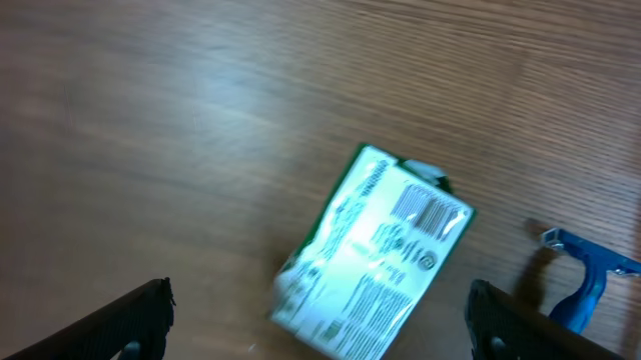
Q1. Okay, the surface at x=627, y=181 versus the surface at x=401, y=197: which one's closer to the camera?
A1. surface at x=401, y=197

Q2. Please compare the surface at x=553, y=313 and the surface at x=501, y=314 and say which is nearer to the camera.
A2. surface at x=501, y=314

Q3. How far back from the lens is the surface at x=411, y=273, in centimeters?
A3. 13.6

Q4. How much distance separates the camera from the surface at x=400, y=106, in centimeters?
A4. 15.5

